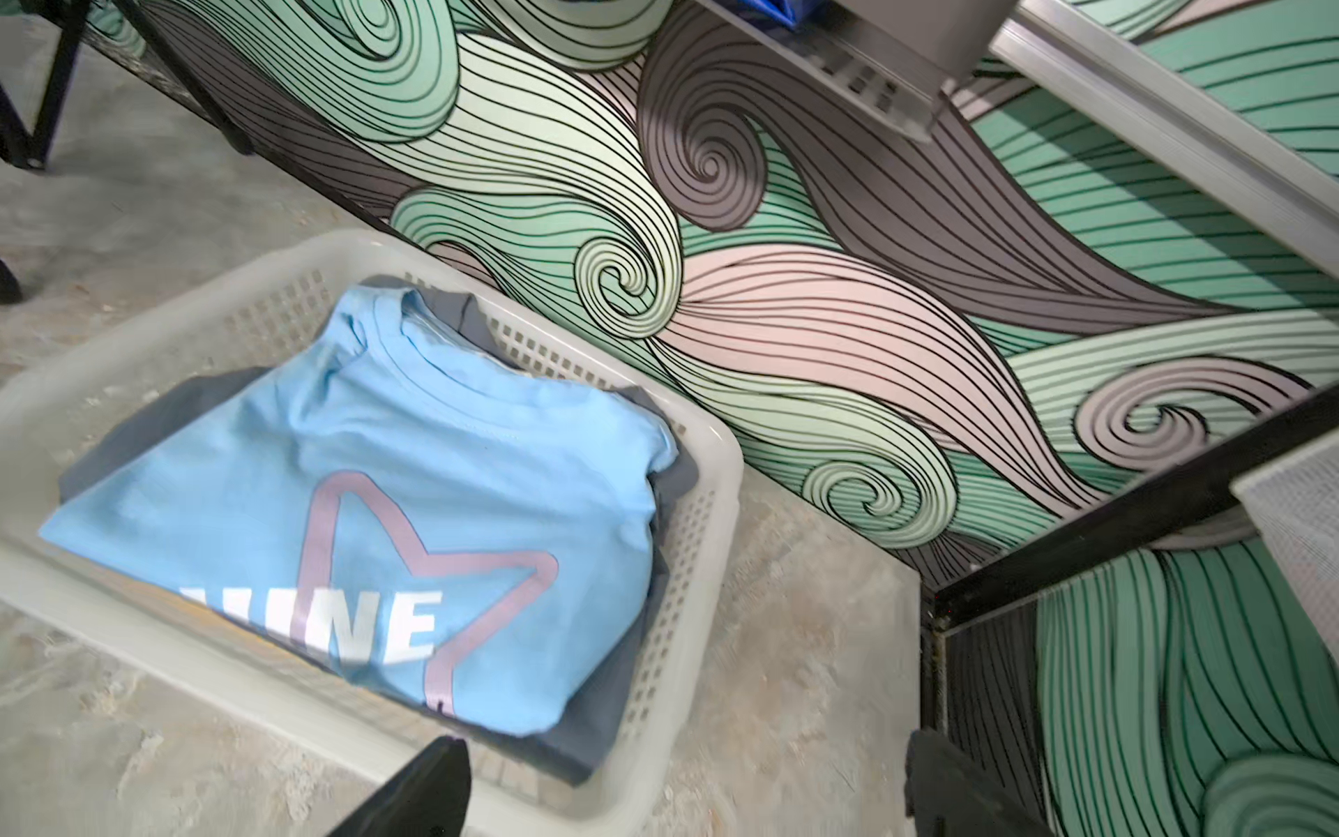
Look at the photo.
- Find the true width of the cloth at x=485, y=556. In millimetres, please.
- I'd estimate 286 millimetres.
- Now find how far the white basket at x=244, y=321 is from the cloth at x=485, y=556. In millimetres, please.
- Approximately 250 millimetres.
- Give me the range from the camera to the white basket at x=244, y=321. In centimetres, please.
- Somewhere near 34.3 centimetres.
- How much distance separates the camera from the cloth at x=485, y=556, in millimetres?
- Roughly 298 millimetres from the viewpoint.
